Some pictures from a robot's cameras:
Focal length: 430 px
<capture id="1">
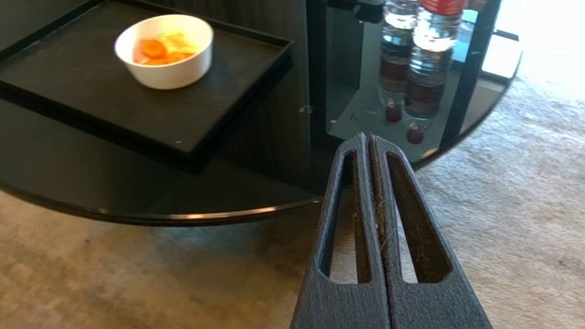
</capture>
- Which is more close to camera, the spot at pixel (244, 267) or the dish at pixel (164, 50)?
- the dish at pixel (164, 50)
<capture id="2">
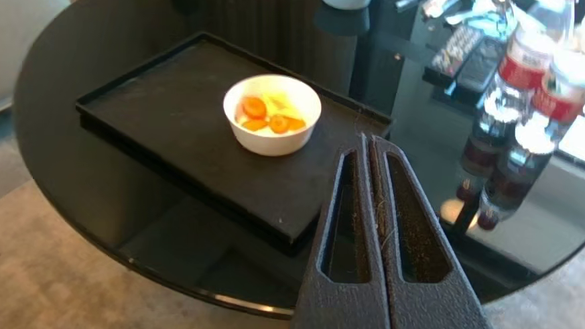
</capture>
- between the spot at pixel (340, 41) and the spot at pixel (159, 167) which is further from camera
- the spot at pixel (340, 41)
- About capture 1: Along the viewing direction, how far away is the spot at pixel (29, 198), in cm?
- 47.9 cm
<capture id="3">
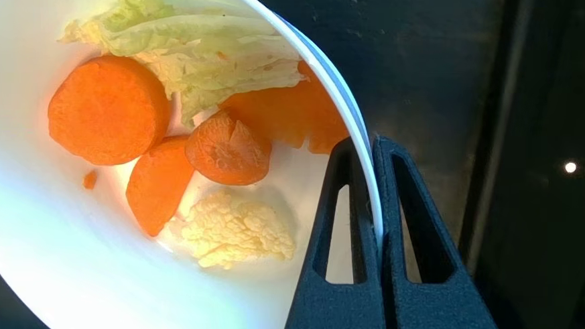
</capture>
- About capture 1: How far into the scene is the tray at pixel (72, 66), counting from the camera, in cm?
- 61.7 cm
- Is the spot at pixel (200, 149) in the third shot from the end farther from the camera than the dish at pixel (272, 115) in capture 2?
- no
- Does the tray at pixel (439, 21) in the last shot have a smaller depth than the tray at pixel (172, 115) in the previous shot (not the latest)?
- yes
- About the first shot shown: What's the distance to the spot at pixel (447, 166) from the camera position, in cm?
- 100.6 cm
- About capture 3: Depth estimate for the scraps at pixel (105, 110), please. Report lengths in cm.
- 14.0 cm
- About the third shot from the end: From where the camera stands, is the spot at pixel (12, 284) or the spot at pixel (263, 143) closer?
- the spot at pixel (263, 143)
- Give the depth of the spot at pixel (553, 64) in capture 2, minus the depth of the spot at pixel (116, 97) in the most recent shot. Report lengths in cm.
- 36.5 cm
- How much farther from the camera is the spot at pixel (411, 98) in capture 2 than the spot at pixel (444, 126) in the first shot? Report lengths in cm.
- 13.5 cm
